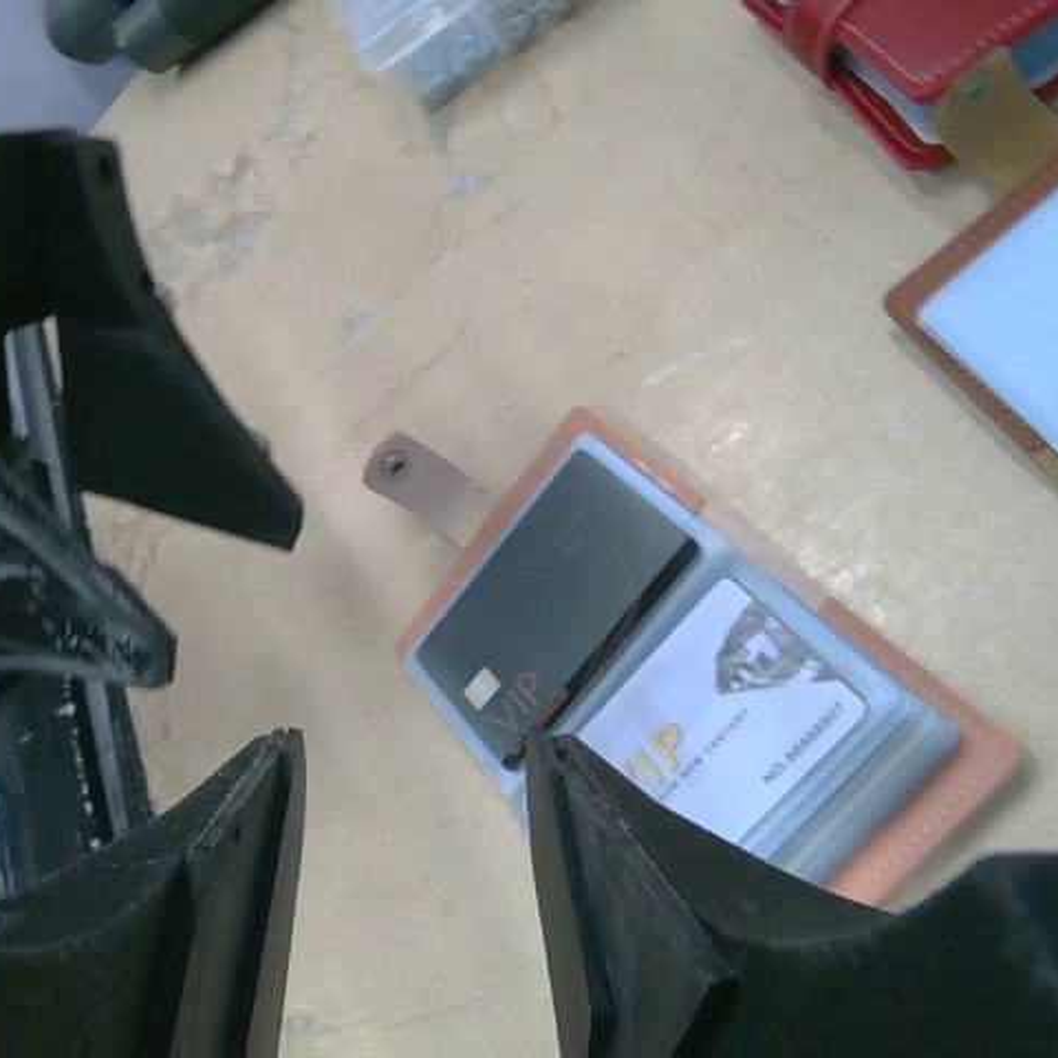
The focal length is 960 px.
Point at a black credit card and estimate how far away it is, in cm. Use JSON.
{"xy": [585, 567], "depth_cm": 28.1}
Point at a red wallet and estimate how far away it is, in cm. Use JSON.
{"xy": [889, 49], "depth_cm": 24.5}
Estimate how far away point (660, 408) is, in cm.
29.7
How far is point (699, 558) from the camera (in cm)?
26.0
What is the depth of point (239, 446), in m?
0.269
